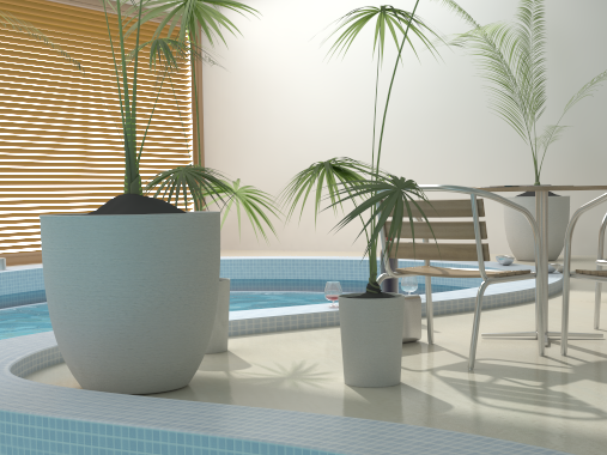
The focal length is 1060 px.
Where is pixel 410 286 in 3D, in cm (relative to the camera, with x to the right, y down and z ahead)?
(63, 35, 629)

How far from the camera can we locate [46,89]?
12.0 meters

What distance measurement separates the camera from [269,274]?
34.6 feet

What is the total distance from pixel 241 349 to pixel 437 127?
25.7 ft

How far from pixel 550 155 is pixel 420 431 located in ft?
30.3

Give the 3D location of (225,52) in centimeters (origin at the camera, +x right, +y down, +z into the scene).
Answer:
(-101, -226, 1380)

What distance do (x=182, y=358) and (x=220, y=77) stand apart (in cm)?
1040

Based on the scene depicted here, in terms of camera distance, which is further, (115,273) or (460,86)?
(460,86)

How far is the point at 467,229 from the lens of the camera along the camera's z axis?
169 inches

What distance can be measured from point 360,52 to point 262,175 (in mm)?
2031

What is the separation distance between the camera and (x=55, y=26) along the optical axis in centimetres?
1208

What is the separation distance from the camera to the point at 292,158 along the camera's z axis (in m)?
13.3

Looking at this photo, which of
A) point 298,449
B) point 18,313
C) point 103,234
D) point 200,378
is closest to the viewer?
point 298,449

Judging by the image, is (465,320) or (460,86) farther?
(460,86)

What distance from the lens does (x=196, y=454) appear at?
9.17 feet

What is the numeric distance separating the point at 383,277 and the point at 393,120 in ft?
26.6

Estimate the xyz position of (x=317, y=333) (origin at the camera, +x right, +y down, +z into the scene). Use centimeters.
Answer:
(7, 54, 537)

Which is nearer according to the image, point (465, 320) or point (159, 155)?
point (465, 320)

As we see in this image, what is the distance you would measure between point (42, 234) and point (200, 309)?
62 centimetres

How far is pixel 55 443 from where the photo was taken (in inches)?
120

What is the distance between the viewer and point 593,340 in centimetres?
495

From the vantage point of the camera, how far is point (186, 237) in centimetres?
369

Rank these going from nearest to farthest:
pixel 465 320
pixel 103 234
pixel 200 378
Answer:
pixel 103 234 < pixel 200 378 < pixel 465 320
